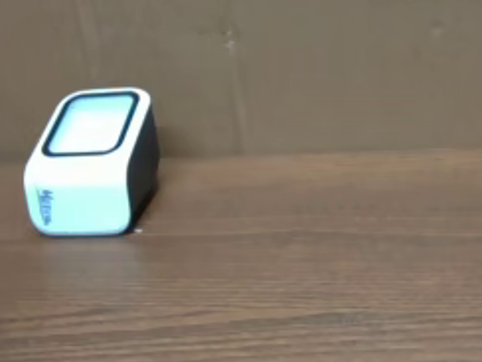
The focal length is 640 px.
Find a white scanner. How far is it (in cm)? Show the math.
Location: (89, 165)
Opposite edges: (26, 162), (159, 162)
Size in the image = 159 - 26 = 133 px
True size ≈ 11.1 cm
Distance = focal length · true size / size in the image = 640 · 11.1 / 133 = 53.4 cm
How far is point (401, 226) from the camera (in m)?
0.494
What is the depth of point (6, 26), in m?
0.641
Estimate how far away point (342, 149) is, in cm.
63.3
